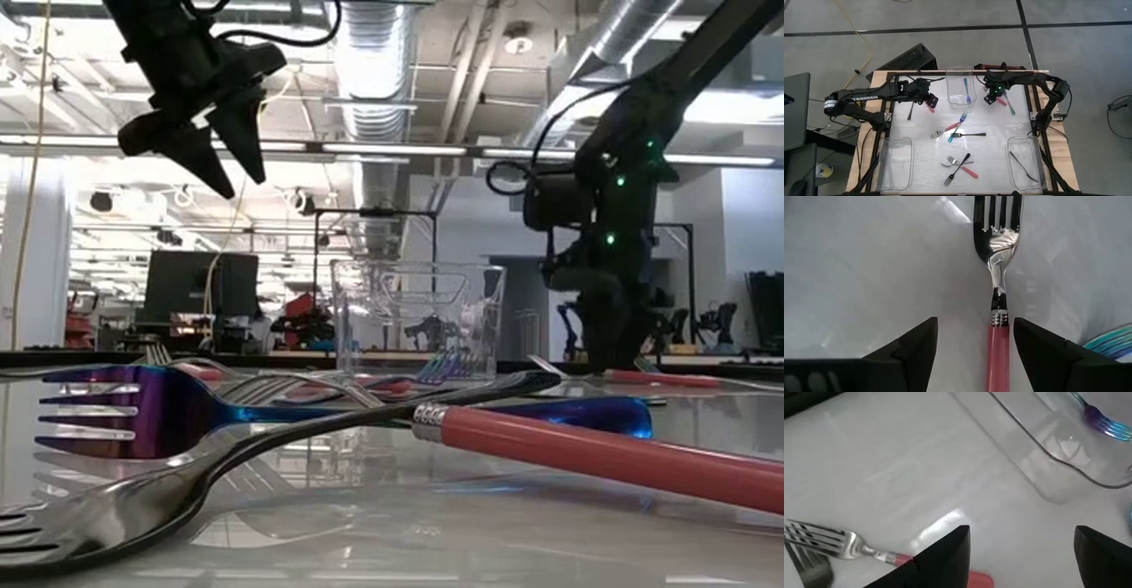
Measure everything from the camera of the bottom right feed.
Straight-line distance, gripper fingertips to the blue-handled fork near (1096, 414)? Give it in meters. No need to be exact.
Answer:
About 0.31 meters.
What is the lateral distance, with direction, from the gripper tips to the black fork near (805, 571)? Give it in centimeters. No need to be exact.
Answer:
Left: 20 centimeters.
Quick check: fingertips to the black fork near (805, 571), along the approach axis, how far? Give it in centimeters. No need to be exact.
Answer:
About 12 centimeters.
